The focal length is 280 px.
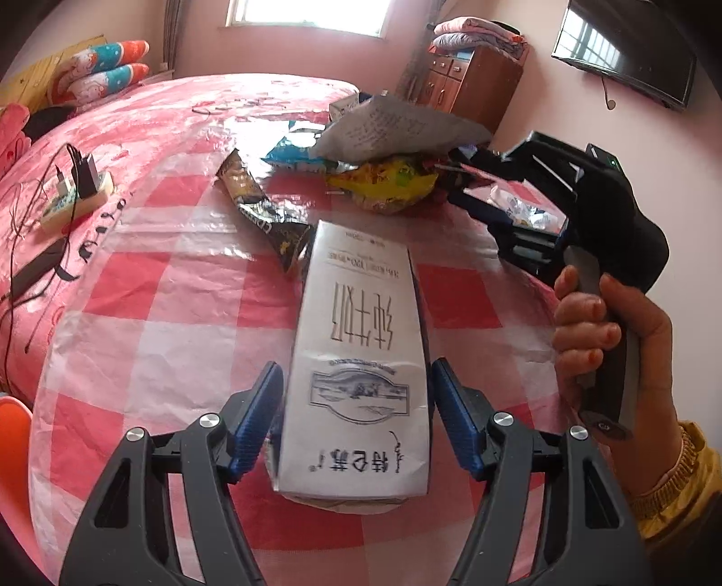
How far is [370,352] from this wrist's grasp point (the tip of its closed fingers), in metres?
0.03

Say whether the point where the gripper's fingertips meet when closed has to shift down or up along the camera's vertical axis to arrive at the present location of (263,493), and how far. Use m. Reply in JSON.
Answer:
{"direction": "down", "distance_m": 0.049}

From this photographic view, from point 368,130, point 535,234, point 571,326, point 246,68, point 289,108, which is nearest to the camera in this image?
point 571,326

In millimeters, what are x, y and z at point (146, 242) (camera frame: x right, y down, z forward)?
(-153, -38, 156)

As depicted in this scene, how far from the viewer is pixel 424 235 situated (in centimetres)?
21.9

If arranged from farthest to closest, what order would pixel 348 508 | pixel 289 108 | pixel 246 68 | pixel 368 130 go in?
pixel 246 68 > pixel 289 108 > pixel 368 130 > pixel 348 508

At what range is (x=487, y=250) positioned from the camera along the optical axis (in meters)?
0.23

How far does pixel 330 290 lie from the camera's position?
117 millimetres

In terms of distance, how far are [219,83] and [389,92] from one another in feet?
5.33

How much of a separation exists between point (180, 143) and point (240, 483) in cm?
36.8

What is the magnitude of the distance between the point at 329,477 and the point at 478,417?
0.05m

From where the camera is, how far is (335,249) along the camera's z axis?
0.440ft

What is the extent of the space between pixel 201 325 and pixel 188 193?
0.14 m

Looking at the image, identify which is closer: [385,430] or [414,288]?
[385,430]

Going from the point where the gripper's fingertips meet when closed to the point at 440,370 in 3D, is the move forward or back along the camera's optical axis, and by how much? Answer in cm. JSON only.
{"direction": "back", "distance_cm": 2.7}

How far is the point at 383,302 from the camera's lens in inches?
4.78

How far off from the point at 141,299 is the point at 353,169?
0.607 feet

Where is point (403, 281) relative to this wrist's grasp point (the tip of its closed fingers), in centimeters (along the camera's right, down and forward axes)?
(2.3, -4.1, 0.4)

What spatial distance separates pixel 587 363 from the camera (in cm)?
10.5

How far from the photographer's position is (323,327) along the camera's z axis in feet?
0.35

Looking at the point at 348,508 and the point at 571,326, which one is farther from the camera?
the point at 571,326

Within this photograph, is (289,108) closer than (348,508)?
No

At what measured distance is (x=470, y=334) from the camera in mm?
166

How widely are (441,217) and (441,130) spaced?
0.10 m

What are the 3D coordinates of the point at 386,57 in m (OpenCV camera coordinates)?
(0.257, -2.042, 1.717)

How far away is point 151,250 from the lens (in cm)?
15.3

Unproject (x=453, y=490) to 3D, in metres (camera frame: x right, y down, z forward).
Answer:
(0.047, 0.095, 0.103)
